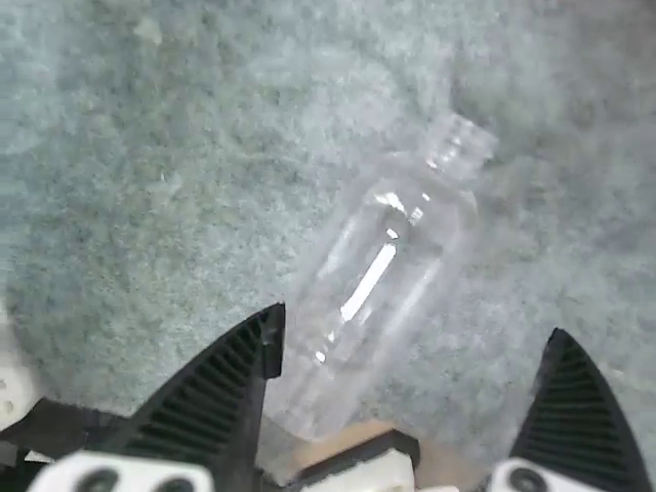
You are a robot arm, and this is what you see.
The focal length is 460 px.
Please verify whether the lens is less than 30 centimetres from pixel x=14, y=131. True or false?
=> True
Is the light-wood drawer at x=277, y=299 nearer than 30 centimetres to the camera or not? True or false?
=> I don't see any light-wood drawer in this image.
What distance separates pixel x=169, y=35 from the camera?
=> Around 14.1 centimetres
